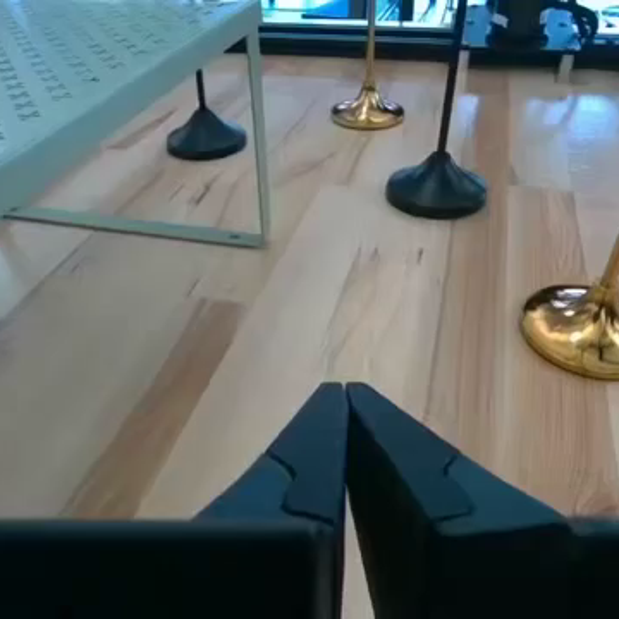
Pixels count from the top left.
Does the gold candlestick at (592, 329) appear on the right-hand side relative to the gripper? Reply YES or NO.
YES

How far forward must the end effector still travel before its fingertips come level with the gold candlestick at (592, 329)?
approximately 6.1 inches

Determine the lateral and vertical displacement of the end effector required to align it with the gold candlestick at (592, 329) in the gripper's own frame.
5.2 inches right / 1.7 inches down

